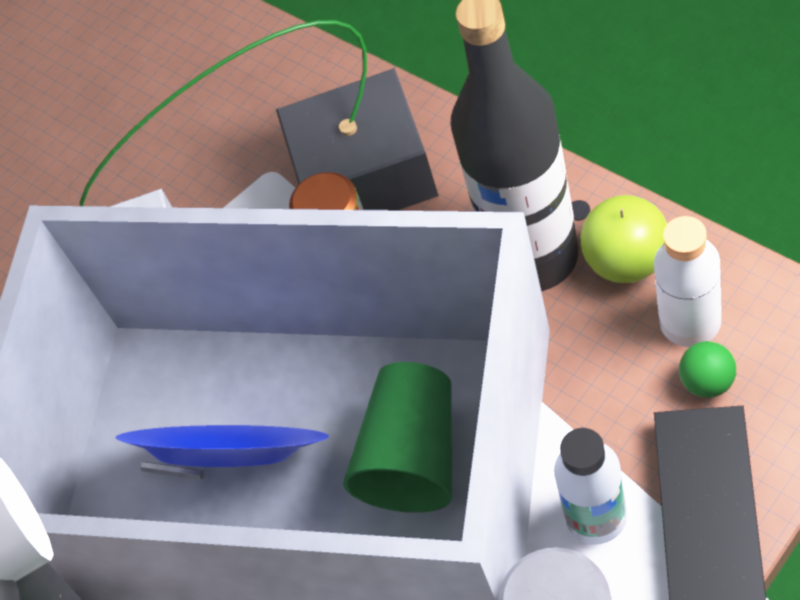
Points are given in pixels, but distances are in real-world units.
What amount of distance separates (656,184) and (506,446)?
1.338 metres

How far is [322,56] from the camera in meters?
1.409

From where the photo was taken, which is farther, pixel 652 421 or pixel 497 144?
pixel 652 421

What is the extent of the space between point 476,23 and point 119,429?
46.9cm

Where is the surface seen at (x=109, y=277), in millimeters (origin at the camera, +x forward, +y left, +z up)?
(1218, 232, 18)

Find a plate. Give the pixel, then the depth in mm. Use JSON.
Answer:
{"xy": [222, 440], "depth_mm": 1195}

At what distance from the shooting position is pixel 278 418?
4.002 feet

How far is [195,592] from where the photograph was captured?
108.5 centimetres

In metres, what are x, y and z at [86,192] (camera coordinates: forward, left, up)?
(1.217, 0.250, 0.086)

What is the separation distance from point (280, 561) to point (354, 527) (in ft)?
0.541

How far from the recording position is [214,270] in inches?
46.57

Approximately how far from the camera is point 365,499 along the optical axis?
45.26 inches

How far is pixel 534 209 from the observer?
1.138 m

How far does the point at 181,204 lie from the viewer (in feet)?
4.438

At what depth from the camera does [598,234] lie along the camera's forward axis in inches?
46.63

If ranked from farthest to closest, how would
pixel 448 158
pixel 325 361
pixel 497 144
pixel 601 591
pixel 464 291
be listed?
pixel 448 158 > pixel 325 361 > pixel 464 291 > pixel 497 144 > pixel 601 591

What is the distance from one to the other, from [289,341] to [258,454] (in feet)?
0.587
